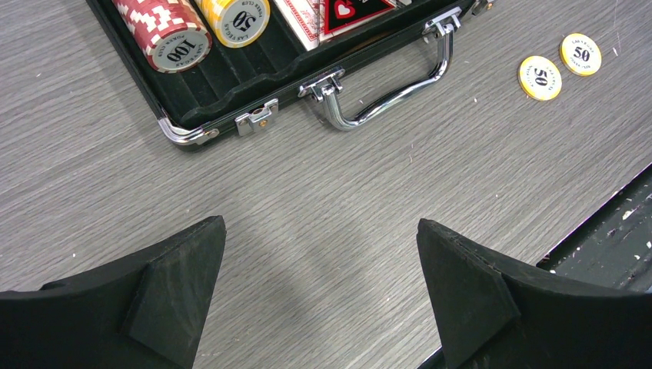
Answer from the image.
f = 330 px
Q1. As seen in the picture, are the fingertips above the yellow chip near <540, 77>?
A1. no

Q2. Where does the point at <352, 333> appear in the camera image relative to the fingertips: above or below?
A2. below

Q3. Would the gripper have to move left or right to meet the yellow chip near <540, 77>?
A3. right

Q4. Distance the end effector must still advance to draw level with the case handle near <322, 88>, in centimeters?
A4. 9.8 cm

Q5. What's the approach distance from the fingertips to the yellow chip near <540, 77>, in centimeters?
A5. 16.5 cm

